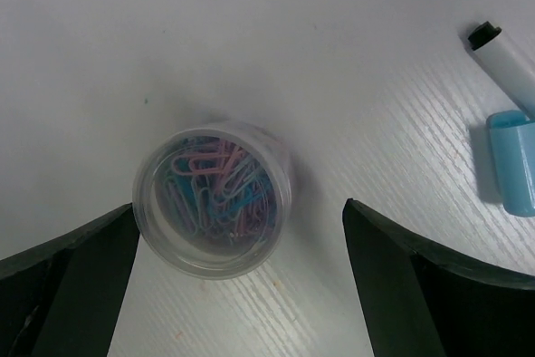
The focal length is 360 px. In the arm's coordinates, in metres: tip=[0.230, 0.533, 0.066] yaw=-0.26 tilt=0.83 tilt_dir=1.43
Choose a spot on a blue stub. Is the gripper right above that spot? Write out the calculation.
Blue stub: at (516, 135)
Where the gripper would land: (240, 209)
Offset right in the picture ≈ 0.113 m
Offset up in the picture ≈ 0.029 m
Picture right, in the arm's axes = (cos(yaw), sin(yaw)) = (cos(-0.26), sin(-0.26)) = (0.966, -0.257)
Picture up, in the arm's axes = (-sin(yaw), cos(yaw)) = (0.257, 0.966)
Move = offset right * picture right + offset up * picture up = 0.113 * (0.966, -0.257) + 0.029 * (0.257, 0.966) = (0.117, -0.001) m
Target = tip + move = (0.230, 0.533) + (0.117, -0.001) = (0.347, 0.532) m
Length of the move = sqrt(0.117^2 + (-0.001)^2) = 0.117 m
Lined up (within 0.02 m)? 0.117 >= 0.02, so no
